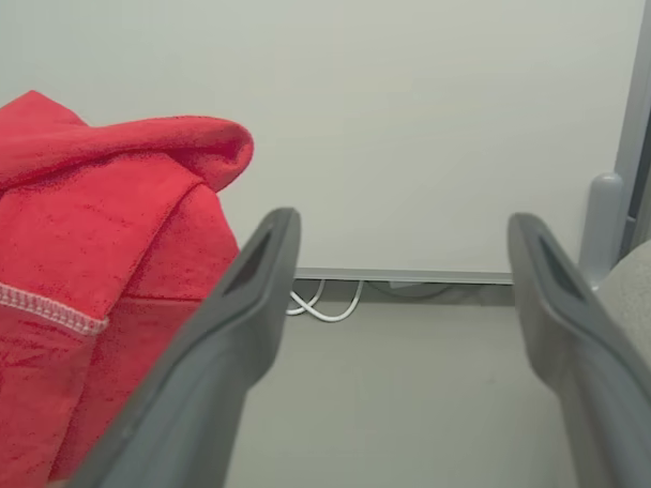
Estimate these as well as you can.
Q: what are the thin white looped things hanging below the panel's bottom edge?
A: white cables
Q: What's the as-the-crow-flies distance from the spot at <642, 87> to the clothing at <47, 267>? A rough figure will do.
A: 0.62 m
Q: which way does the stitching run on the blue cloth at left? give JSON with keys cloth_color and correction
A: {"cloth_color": "red", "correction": "the cloth at left is red, not blue; its pale stitching slopes slightly down to the right"}
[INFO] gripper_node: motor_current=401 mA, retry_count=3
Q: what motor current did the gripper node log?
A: The gripper node logged a motor current of 401 mA.
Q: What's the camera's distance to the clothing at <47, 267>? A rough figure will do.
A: 0.18 m
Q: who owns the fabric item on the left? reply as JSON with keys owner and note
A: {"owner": null, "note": "can't tell who owns it from a photo"}
